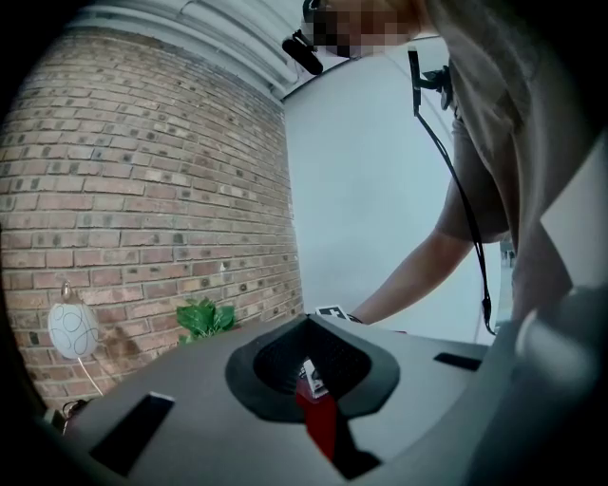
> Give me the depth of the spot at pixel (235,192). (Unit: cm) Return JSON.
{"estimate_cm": 66.0}
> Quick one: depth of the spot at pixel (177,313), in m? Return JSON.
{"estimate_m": 0.326}
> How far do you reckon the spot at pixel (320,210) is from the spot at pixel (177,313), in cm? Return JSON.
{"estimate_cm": 87.8}
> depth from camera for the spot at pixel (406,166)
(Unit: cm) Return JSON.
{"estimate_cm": 60.6}
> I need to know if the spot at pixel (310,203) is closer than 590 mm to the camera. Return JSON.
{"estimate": false}
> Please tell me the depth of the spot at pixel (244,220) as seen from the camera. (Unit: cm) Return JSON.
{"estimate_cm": 69.3}
